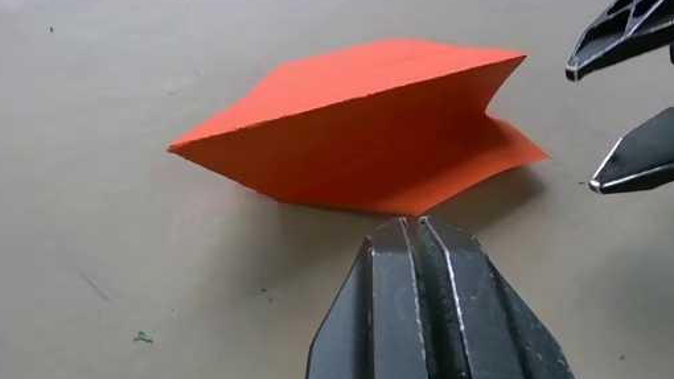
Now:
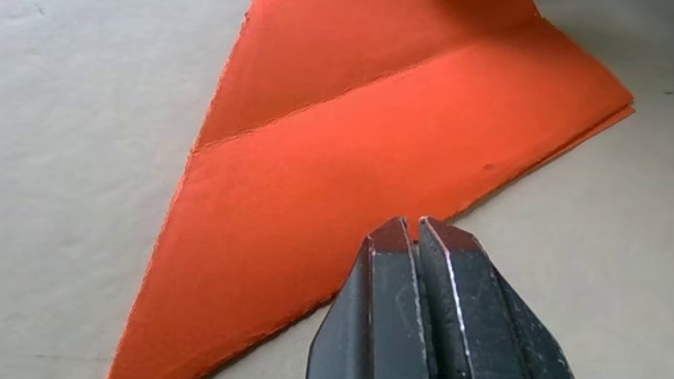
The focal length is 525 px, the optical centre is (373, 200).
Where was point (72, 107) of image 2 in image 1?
hidden
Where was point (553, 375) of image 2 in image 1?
on the gripper
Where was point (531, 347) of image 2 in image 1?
on the gripper
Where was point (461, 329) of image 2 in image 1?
on the gripper
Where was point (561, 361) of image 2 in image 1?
on the gripper
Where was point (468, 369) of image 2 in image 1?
on the gripper
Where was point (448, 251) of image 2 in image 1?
on the gripper
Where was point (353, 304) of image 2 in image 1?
on the gripper
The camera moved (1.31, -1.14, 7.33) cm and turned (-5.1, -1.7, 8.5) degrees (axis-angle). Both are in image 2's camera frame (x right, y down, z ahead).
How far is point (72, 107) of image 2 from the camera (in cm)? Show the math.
Same point in image 1: hidden, so can't triangulate
Depth by eye ≈ 12.1 cm
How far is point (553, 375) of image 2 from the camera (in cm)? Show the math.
Same point in image 1: it moves with the camera, so can't triangulate
Depth by eye ≈ 6.3 cm
